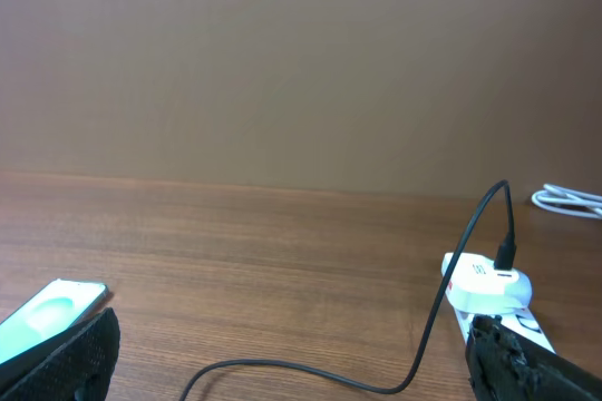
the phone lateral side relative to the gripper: left
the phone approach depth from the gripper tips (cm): 21.8
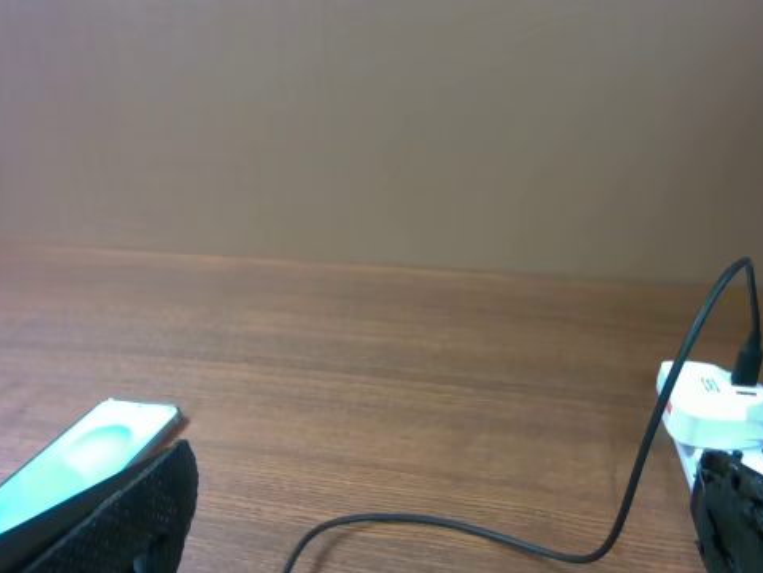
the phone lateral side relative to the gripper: left
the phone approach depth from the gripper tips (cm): 21.3
